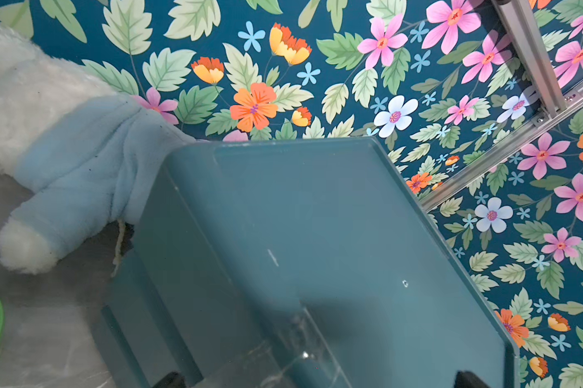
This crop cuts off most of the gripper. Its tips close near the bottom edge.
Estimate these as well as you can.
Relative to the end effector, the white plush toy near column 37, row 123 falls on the left.
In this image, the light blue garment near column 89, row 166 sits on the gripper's left.
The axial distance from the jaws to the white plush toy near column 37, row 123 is 6.5 inches.
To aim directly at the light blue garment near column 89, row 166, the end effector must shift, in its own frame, up.
